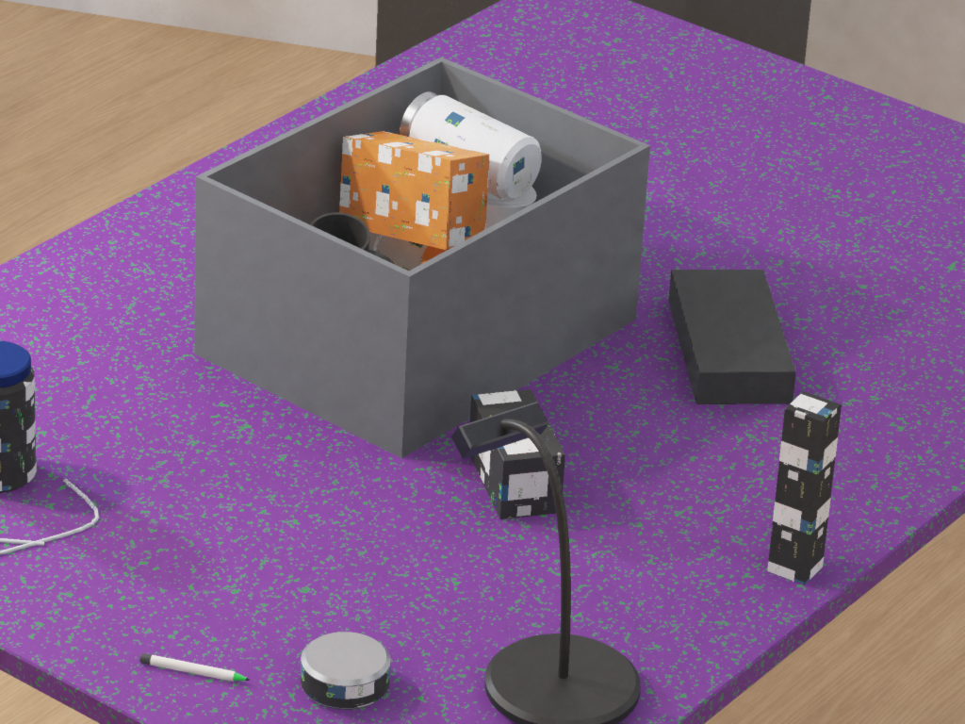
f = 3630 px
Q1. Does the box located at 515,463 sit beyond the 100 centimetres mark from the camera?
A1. yes

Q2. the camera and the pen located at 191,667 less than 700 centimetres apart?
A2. yes

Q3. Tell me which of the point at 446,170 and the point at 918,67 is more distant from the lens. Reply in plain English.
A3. The point at 918,67 is the farther one.

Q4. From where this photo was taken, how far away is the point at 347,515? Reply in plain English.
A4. It's 370 centimetres away.

